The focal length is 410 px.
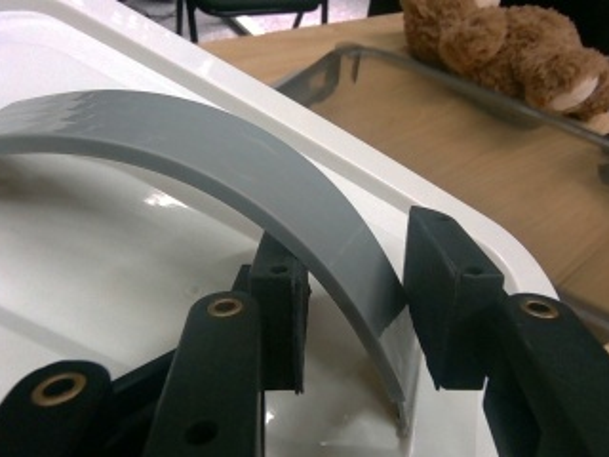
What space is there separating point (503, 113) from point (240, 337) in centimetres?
53.1

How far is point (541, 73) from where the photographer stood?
39.9cm

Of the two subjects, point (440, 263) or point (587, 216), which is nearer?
point (440, 263)

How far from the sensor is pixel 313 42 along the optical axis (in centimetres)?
60.1

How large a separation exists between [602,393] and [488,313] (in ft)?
0.083

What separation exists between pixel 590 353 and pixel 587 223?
1.348ft

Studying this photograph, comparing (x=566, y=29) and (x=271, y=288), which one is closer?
(x=271, y=288)

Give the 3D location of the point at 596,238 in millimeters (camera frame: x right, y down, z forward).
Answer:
(280, 10, 383)

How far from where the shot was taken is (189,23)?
3.807ft

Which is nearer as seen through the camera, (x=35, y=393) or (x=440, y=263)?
(x=35, y=393)

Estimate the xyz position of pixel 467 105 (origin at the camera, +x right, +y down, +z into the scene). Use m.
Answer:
(0.213, -0.160, 0.530)

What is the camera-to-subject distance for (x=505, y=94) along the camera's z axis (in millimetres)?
481

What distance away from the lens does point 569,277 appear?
1.147 ft

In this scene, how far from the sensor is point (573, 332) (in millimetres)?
66

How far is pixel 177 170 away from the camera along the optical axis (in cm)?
8.0

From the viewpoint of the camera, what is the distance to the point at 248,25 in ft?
6.352

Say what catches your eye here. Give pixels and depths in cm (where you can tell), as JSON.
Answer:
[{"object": "container", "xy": [526, 124], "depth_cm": 50.3}, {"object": "lid", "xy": [31, 258]}, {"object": "handle", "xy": [202, 143]}]

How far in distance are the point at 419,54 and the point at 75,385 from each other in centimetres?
60.8
